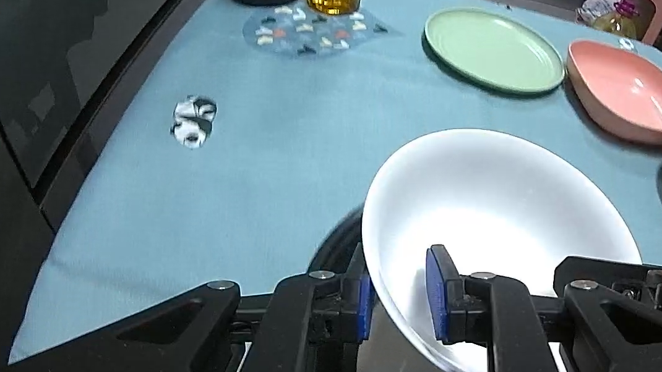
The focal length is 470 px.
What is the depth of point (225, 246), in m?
0.248
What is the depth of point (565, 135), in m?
0.385
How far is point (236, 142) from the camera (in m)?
0.307
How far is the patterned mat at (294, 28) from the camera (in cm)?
46.0
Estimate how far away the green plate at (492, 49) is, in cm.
46.7
